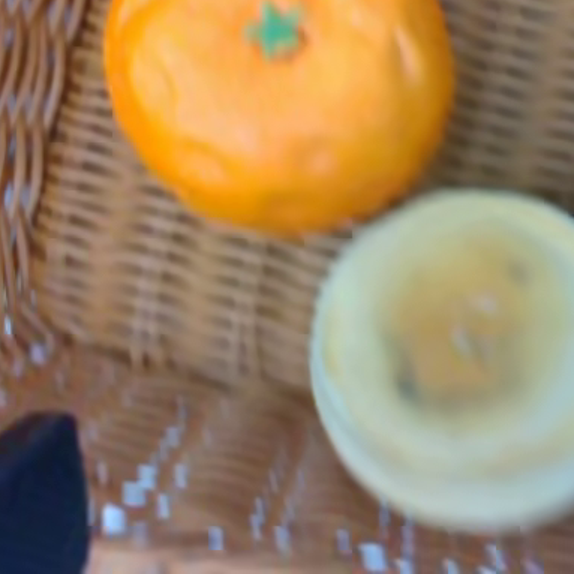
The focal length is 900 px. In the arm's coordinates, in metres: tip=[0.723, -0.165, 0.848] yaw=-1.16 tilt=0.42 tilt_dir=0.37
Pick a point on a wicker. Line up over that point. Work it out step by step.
Wicker: pixel (550, 3)
Where the gripper would land: (413, 378)
Offset right in the image ≈ 0.036 m
Offset up in the image ≈ 0.088 m
Image right, in the arm's axes = (cos(yaw), sin(yaw)) = (cos(-1.16), sin(-1.16)) = (0.399, -0.917)
Image up, in the arm's axes = (-sin(yaw), cos(yaw)) = (0.917, 0.399)
Move = offset right * image right + offset up * image up = 0.036 * (0.399, -0.917) + 0.088 * (0.917, 0.399) = (0.095, 0.002) m
Goal = tip + move = (0.723, -0.165) + (0.095, 0.002) = (0.818, -0.163) m
Length of the move = sqrt(0.095^2 + 0.002^2) = 0.095 m
Already lined up (within 0.02 m)? 0.095 >= 0.02, so no
